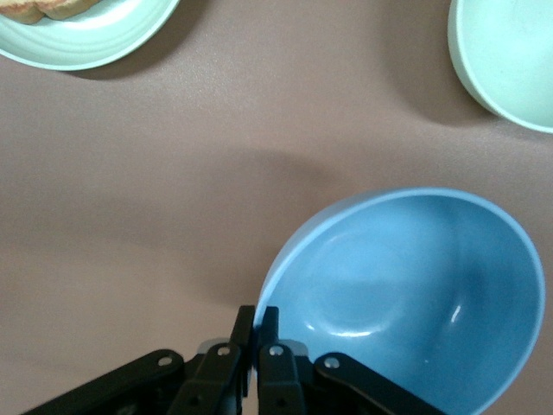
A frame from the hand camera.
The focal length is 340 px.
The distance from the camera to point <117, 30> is 9.1 inches.
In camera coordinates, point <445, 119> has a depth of 9.4 inches.
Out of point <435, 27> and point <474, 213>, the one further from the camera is point <435, 27>.
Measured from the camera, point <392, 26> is 8.9 inches away.
